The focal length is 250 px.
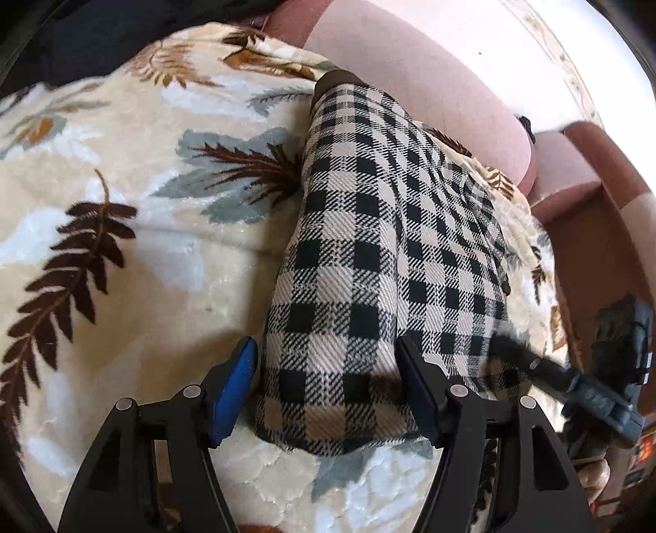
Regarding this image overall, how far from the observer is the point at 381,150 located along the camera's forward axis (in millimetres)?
153

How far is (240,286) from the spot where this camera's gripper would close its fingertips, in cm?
5.9

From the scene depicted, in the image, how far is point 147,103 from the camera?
15.8 cm

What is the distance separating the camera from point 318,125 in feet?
0.56

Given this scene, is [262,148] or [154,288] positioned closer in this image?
[154,288]

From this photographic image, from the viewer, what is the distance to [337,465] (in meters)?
0.12

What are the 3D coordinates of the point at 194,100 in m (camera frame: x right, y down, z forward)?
(-0.138, -0.183, 0.191)

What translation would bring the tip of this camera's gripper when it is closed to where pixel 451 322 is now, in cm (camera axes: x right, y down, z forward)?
(7.4, -0.6, 0.5)

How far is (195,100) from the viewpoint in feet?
0.63

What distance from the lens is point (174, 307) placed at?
119 mm

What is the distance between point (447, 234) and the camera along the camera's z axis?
0.16m

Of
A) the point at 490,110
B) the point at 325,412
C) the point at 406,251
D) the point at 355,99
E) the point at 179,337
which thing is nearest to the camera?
the point at 325,412

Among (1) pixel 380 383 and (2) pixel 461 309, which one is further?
(2) pixel 461 309

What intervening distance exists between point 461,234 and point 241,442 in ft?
0.67

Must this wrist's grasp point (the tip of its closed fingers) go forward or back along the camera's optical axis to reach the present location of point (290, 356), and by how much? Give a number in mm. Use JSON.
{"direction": "back", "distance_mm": 35}

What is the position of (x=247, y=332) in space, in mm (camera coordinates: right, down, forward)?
(-44, 32, 134)

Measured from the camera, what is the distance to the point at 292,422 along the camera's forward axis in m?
0.09

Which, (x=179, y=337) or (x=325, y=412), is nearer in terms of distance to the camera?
(x=325, y=412)

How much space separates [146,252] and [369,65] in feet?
1.62

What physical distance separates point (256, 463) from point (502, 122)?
0.76 metres

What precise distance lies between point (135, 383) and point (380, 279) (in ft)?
0.43

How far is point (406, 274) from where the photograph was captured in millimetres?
132

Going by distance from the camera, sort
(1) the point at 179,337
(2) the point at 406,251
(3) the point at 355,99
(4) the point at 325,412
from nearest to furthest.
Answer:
(4) the point at 325,412 < (1) the point at 179,337 < (2) the point at 406,251 < (3) the point at 355,99

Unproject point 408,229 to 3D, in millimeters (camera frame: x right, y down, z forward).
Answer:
(49, -27, 145)

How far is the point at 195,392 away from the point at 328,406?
4.9cm

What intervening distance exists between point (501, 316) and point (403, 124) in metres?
0.19

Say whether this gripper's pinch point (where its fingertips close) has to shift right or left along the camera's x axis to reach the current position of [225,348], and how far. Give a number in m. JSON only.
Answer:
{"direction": "left", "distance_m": 0.054}
